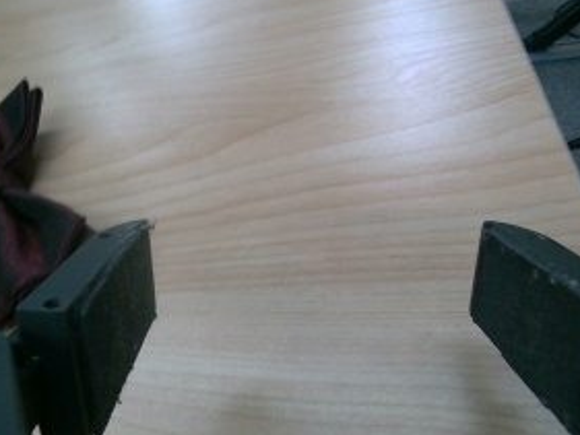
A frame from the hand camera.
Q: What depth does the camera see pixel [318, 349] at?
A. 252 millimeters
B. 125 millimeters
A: B. 125 millimeters
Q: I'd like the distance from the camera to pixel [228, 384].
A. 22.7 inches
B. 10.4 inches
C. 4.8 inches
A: C. 4.8 inches
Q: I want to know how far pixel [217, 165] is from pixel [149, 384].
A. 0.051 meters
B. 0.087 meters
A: B. 0.087 meters
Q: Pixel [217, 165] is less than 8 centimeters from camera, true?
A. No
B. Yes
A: A. No
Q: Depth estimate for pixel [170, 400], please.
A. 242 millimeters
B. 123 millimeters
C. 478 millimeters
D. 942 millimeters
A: B. 123 millimeters
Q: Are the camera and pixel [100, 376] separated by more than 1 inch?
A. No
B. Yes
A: B. Yes
